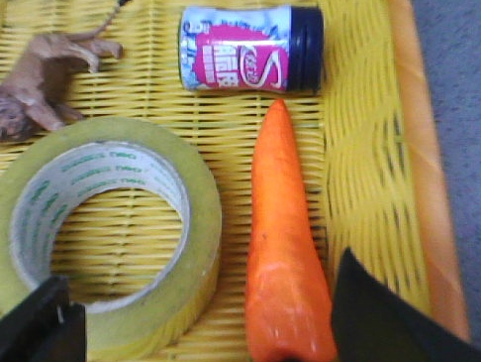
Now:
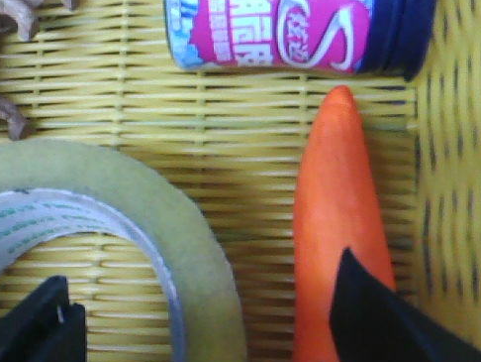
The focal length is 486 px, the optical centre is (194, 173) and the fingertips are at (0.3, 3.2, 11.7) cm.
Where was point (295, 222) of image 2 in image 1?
[250, 171]
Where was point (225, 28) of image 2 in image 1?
[211, 63]
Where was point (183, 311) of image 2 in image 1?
[188, 199]
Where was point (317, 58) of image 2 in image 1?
[262, 80]
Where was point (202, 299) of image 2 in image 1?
[198, 193]
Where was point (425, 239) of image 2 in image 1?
[328, 186]
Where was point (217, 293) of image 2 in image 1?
[206, 189]
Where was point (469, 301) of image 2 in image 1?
[348, 214]
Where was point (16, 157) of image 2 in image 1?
[96, 125]
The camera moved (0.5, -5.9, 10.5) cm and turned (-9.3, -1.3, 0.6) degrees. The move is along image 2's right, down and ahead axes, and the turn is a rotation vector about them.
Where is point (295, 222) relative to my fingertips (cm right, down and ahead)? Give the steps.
Same point in image 1: (250, 171)
Lens distortion: small
With the camera's turn undone = (250, 171) rotated by (9.3, 1.3, -0.6) degrees = (262, 91)
Disparity in y = 91 - 222 = -131 px
Pixels from centre = 91 - 173 = -82 px
Depth = (focal length * move down - pixels from centre * move ahead) / disparity = (486 * (-5.9) - (-82) * 10.5) / (-131) = (-2867.4 - (-861)) / (-131) = -2006.4 / (-131) = 15.3 cm
Right of the camera = (x - centre x) * depth / focal length = (295 - 194) * 15.3 / 486 = 3.2 cm
Down from the camera = (y - centre y) * depth / focal length = (222 - 173) * 15.3 / 486 = 1.5 cm
Offset = (right, down, depth) - fingertips = (3.2, 1.5, 15.3) - (0.3, 3.2, 11.7) = (2.9, -1.7, 3.6) cm
Would closing now pinch that exact spot? no
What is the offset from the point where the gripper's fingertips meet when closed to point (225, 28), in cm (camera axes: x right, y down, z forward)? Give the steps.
Same point in image 1: (211, 63)
Lens distortion: small
With the camera's turn undone = (211, 63) rotated by (9.3, 1.3, -0.6) degrees = (222, -24)
Disparity in y = -24 - 28 = -52 px
Pixels from centre = -24 - 173 = -197 px
Depth = (focal length * move down - pixels from centre * move ahead) / disparity = (486 * (-5.9) - (-197) * 10.5) / (-52) = (-2867.4 - (-2068.5)) / (-52) = -798.9 / (-52) = 15.4 cm
Right of the camera = (x - centre x) * depth / focal length = (225 - 194) * 15.4 / 486 = 1.0 cm
Down from the camera = (y - centre y) * depth / focal length = (28 - 173) * 15.4 / 486 = -4.6 cm
Offset = (right, down, depth) - fingertips = (1.0, -4.6, 15.4) - (0.3, 3.2, 11.7) = (0.7, -7.8, 3.7) cm
Would closing now pinch that exact spot? no
